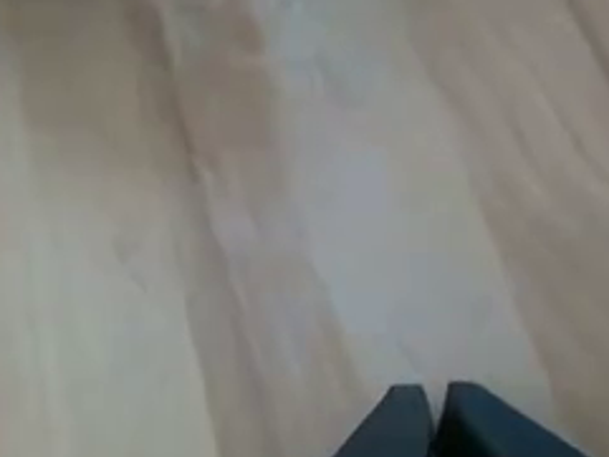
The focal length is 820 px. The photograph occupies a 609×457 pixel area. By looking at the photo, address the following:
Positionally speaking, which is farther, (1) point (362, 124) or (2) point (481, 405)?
(1) point (362, 124)

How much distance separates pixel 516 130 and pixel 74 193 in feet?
0.232

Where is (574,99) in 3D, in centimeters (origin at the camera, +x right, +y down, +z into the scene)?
(4.2, -2.0, 12.7)

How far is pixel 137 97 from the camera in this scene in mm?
139

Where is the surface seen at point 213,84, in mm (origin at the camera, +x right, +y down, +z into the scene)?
(-15, -24, 137)

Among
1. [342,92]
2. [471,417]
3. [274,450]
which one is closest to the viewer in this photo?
[471,417]

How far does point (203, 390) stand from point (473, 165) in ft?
0.172

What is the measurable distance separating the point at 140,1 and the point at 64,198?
0.125ft

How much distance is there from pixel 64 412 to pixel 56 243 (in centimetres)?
2.7

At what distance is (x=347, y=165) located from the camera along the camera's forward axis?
0.128 metres

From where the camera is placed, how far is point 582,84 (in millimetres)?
127

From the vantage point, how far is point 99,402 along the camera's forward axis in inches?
4.75

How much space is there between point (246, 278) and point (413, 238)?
0.026 metres

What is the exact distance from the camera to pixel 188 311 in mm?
122

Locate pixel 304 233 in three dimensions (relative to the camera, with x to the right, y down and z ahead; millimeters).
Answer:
(0, 1, 124)

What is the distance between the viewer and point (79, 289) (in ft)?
0.419

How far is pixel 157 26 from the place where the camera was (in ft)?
0.472

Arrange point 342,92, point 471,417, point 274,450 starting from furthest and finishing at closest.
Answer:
point 342,92
point 274,450
point 471,417

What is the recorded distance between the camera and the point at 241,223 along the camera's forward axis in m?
0.126

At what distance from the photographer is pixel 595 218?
4.70 inches

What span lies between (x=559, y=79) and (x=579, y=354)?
44 mm

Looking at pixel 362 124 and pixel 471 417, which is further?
pixel 362 124
